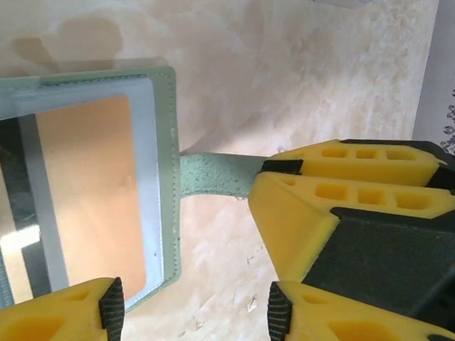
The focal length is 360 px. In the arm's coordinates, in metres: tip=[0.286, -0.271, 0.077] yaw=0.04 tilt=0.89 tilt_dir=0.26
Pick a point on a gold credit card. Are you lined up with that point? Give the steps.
Gold credit card: at (56, 169)
Going straight down, the gripper lands at: (78, 234)
Gap right in the picture ≈ -0.006 m
Gap up in the picture ≈ 0.026 m
Picture right, in the arm's axes = (cos(yaw), sin(yaw)) = (cos(0.04), sin(0.04)) = (0.999, 0.040)
Picture up, in the arm's axes = (-sin(yaw), cos(yaw)) = (-0.040, 0.999)
Move = gap right × picture right + gap up × picture up = -0.006 × (0.999, 0.040) + 0.026 × (-0.040, 0.999) = (-0.007, 0.026) m
New position = tip + move = (0.286, -0.271) + (-0.007, 0.026) = (0.279, -0.245) m
Length of the move = √((-0.007)² + 0.026²) = 0.027 m
Lined up (within 0.02 m)? 0.027 ≥ 0.02, so no
